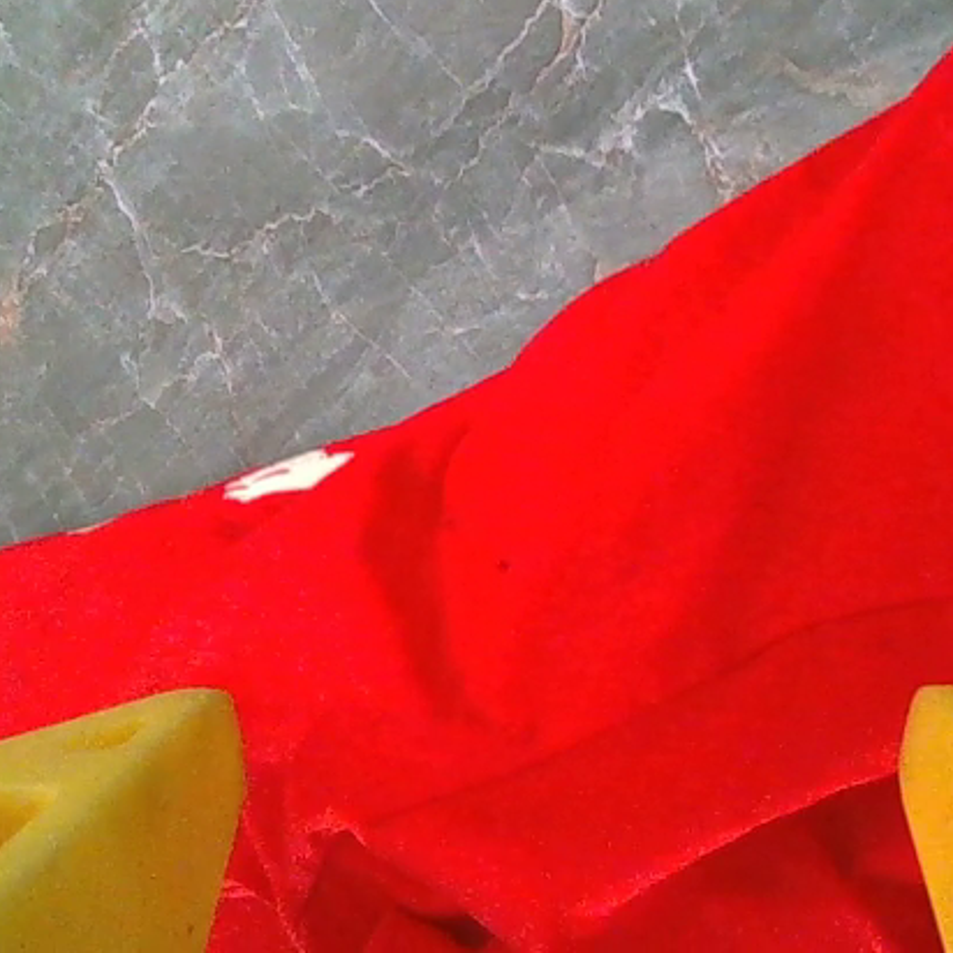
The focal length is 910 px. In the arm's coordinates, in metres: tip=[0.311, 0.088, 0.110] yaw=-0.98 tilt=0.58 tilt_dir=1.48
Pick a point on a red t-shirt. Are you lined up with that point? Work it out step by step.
Red t-shirt: at (787, 493)
Spot straight below the gripper: (738, 573)
Error right in the picture ≈ 0.007 m
Error up in the picture ≈ 0.014 m
Picture right, in the arm's axes = (cos(yaw), sin(yaw)) = (cos(-0.98), sin(-0.98)) = (0.557, -0.830)
Picture up, in the arm's axes = (-sin(yaw), cos(yaw)) = (0.830, 0.557)
Move = error right · picture right + error up · picture up = 0.007 · (0.557, -0.830) + 0.014 · (0.830, 0.557) = (0.016, 0.002) m
Target = tip + move = (0.311, 0.088) + (0.016, 0.002) = (0.327, 0.090) m
Length of the move = √(0.016² + 0.002²) = 0.016 m
Lined up (within 0.02 m)? 0.016 < 0.02, so yes
